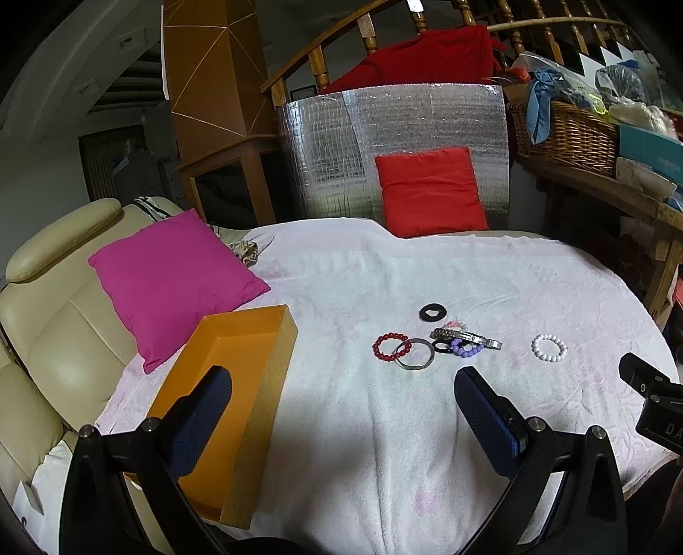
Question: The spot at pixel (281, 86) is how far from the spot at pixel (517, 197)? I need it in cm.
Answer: 122.8 cm

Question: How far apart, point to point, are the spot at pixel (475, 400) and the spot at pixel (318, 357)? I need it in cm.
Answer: 36.3 cm

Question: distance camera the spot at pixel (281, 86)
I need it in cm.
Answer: 93.4 cm

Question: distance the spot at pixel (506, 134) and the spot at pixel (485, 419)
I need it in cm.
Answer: 122.0 cm

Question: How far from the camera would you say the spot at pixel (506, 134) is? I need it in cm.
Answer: 80.3 cm

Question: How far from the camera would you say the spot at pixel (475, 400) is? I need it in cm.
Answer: 8.6 cm

